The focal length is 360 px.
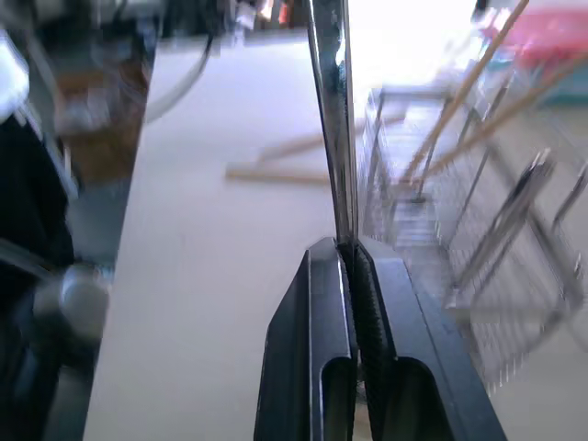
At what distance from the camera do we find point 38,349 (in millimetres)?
433

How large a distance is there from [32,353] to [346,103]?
19.73 inches

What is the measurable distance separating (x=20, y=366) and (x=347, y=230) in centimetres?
47.8

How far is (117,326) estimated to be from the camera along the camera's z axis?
308 millimetres

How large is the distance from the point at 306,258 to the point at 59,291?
50.7 centimetres

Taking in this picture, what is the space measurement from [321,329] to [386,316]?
1.2cm

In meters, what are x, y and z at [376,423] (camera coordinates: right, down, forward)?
(0.016, 0.038, 0.068)

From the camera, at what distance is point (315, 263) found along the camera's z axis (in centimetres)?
7.9

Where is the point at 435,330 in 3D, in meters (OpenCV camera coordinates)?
(0.025, 0.019, 0.063)

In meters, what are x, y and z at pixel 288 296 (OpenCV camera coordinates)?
(0.000, 0.016, 0.075)

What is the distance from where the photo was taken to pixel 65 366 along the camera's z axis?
1.525ft

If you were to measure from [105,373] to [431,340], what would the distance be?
29.0 centimetres

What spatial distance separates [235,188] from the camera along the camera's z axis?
16.57 inches

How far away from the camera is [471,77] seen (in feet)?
0.848

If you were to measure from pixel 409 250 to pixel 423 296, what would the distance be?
0.268 metres

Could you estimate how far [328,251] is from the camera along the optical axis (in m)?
0.083

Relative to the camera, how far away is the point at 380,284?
71 mm

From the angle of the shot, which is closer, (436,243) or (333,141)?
(333,141)

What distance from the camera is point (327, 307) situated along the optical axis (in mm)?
67
